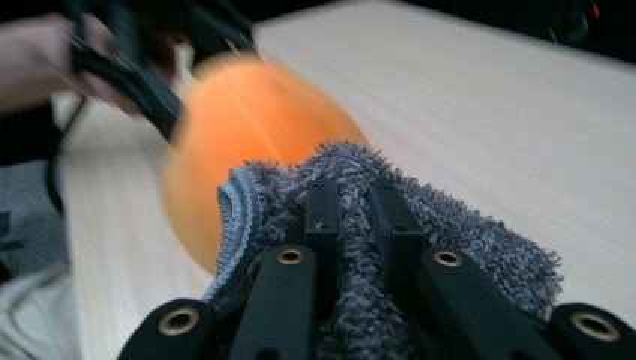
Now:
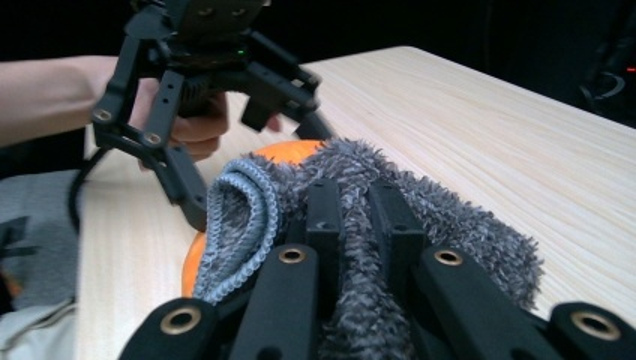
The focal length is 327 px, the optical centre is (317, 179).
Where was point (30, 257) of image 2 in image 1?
[18, 250]
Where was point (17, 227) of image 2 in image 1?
[1, 222]
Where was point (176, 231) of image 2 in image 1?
[156, 187]
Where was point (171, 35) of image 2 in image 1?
out of view
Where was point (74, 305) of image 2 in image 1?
[69, 268]
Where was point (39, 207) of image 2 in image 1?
[19, 201]
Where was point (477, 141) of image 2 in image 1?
[437, 81]
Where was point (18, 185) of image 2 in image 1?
out of view
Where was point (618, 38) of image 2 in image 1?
out of view
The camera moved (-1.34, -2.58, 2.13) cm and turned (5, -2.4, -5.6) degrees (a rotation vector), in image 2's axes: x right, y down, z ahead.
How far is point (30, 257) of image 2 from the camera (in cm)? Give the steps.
In image 1: (18, 250)
Lens distortion: small
With the camera's turn undone = (18, 250) rotated by (-5, 2.4, 5.6) degrees = (30, 249)
Disparity in y = 249 - 257 = -8 px, too small to triangulate
Depth by eye ≈ 113.9 cm
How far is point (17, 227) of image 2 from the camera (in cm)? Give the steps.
In image 1: (1, 222)
Lens distortion: small
With the camera's turn undone = (1, 222) rotated by (-5, 2.4, 5.6) degrees = (19, 219)
Disparity in y = 219 - 227 = -8 px, too small to triangulate
Depth by eye ≈ 126.0 cm
